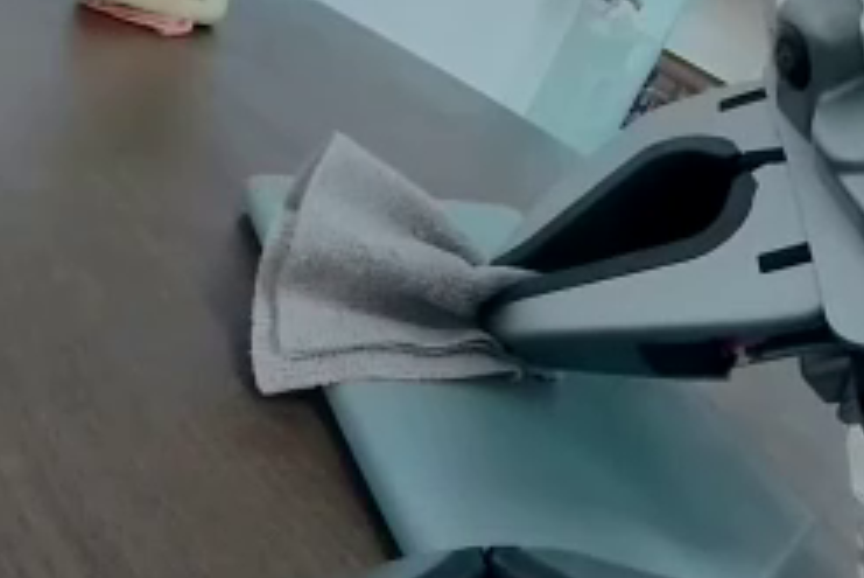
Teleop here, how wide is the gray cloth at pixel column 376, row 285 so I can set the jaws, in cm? 7.6
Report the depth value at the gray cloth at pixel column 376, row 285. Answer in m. 0.153
